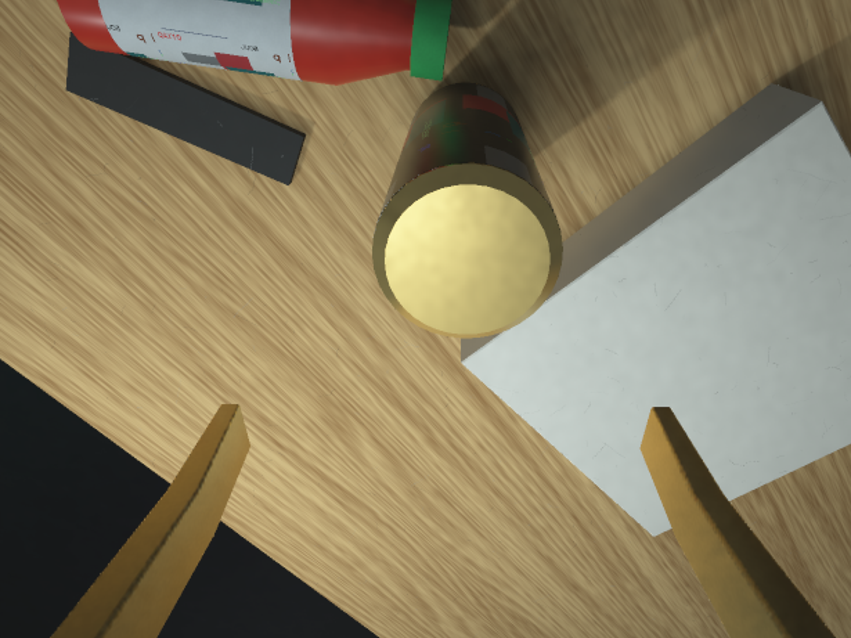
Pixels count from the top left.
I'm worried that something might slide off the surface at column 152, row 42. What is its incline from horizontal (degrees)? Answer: 39
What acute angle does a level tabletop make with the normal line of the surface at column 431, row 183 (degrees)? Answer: 46
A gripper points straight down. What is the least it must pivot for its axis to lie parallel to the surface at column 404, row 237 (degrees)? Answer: 90
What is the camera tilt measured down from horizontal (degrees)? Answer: 58
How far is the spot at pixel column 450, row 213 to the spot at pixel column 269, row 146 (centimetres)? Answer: 15.6
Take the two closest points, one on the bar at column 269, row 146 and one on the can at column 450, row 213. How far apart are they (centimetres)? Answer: 4.9
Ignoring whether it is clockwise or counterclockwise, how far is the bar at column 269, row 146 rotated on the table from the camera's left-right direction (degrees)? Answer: 23
